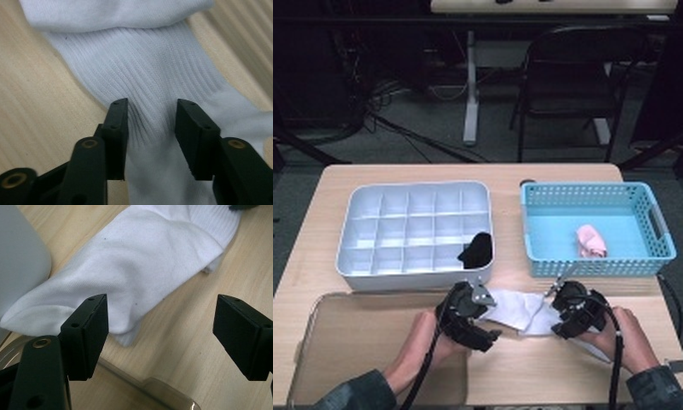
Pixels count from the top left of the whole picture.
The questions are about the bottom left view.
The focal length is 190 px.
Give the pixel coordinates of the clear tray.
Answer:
[160, 393]

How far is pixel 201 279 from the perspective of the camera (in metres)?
0.148

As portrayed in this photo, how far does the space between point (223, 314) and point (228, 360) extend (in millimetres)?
57

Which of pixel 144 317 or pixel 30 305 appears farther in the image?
pixel 144 317

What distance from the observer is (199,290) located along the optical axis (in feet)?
0.476

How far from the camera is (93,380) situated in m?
0.132

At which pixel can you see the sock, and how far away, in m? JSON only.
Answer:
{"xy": [139, 259], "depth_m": 0.131}

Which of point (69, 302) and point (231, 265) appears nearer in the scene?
point (69, 302)

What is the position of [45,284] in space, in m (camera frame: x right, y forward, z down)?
(-0.057, 0.122, -0.014)

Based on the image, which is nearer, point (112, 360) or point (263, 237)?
point (112, 360)

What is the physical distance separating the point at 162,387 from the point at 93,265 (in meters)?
0.093

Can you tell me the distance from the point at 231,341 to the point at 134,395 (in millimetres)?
77

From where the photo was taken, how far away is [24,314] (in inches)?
4.49

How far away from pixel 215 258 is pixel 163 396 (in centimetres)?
11.0

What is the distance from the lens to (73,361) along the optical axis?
0.073 m

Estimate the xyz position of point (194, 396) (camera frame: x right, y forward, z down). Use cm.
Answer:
(4.0, 12.4, 6.1)

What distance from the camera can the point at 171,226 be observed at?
14.1cm

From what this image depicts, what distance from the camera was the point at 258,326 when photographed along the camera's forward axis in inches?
2.60

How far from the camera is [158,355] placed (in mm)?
133
